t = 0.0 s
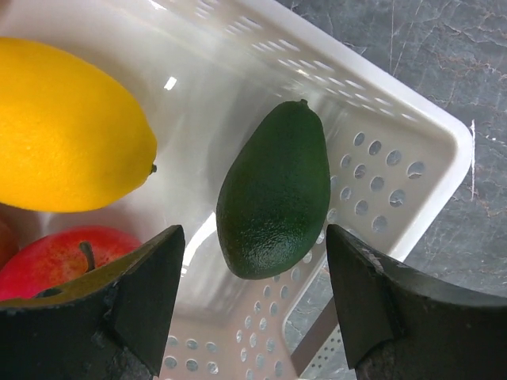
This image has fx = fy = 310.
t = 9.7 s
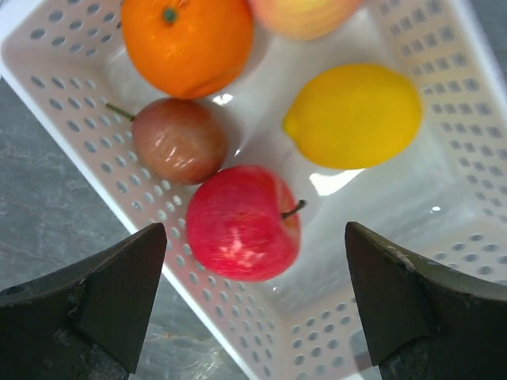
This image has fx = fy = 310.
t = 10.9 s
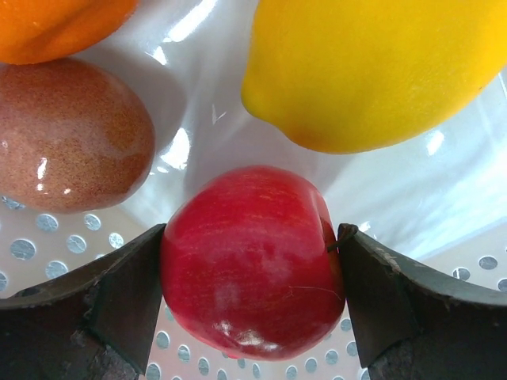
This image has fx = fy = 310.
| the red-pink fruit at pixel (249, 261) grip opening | 67 mm. |
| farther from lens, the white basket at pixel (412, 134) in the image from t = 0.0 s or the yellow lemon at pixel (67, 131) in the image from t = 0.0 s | The white basket. |
